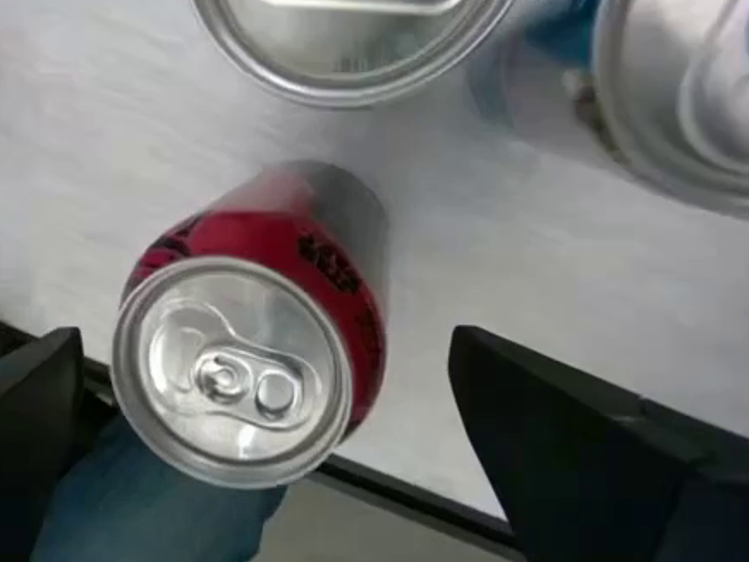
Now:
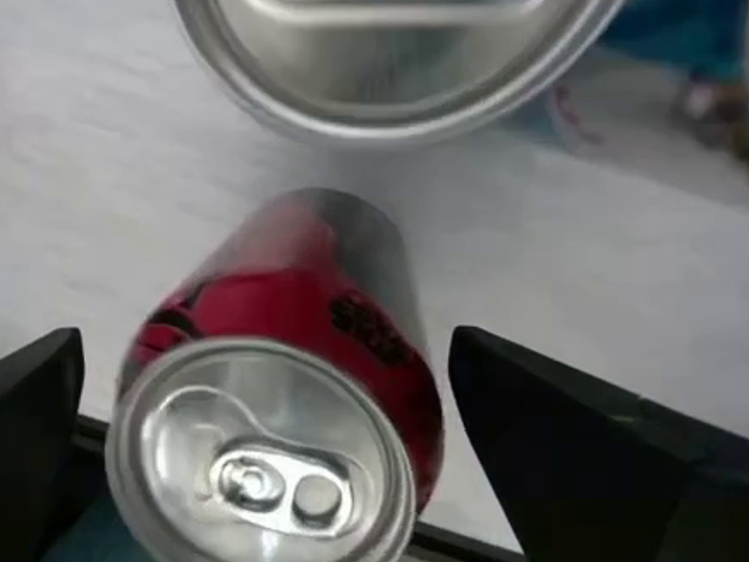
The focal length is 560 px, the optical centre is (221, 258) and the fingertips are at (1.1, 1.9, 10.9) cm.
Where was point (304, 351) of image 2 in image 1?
[273, 271]
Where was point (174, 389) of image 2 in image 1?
[167, 297]
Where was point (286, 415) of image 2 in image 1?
[256, 324]
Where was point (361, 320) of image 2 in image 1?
[323, 254]
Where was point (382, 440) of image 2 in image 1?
[331, 351]
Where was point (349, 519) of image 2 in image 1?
[299, 414]
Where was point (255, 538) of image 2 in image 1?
[222, 426]
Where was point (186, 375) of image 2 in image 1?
[178, 286]
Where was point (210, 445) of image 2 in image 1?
[192, 346]
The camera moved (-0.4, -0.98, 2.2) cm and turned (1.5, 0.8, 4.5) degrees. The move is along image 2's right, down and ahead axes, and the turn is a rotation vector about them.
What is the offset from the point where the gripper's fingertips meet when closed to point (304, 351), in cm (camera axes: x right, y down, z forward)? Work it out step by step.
Match in image 1: (273, 271)
Lens distortion: small
Corrected for the turn = (273, 271) rotated by (-1.5, -0.8, -4.5) degrees = (267, 282)
Parallax in y = 282 - 351 = -69 px
Pixels from centre = 282 - 258 = 24 px
Depth = (focal length · move down - pixels from centre · move ahead) / parallax = (560 · (-0.98) - 24 · 2.2) / (-69) = (-548.8 - 52.8) / (-69) = -601.6 / (-69) = 8.7 cm
Right of the camera = (x - centre x) · depth / focal length = (304 - 221) · 8.7 / 560 = 1.3 cm
Down from the camera = (y - centre y) · depth / focal length = (351 - 258) · 8.7 / 560 = 1.4 cm
From the fingertips = (right, down, depth) - fingertips = (1.3, 1.4, 8.7) - (1.1, 1.9, 10.9) = (0.2, -0.5, -2.2) cm
Between the fingers? maybe
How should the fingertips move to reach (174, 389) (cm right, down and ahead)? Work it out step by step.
Match in image 1: (167, 297)
Lens distortion: small
Corrected for the turn = (167, 297) rotated by (-1.5, -0.8, -4.5) degrees = (163, 316)
Parallax in y = 316 - 389 = -73 px
Pixels from centre = 316 - 258 = 58 px
Depth = (focal length · move down - pixels from centre · move ahead) / parallax = (560 · (-0.98) - 58 · 2.2) / (-73) = (-548.8 - 127.6) / (-73) = -676.4 / (-73) = 9.3 cm
Right of the camera = (x - centre x) · depth / focal length = (174 - 221) · 9.3 / 560 = -0.8 cm
Down from the camera = (y - centre y) · depth / focal length = (389 - 258) · 9.3 / 560 = 2.2 cm
From the fingertips = (right, down, depth) - fingertips = (-0.8, 2.2, 9.3) - (1.1, 1.9, 10.9) = (-1.9, 0.3, -1.6) cm
Between the fingers? yes
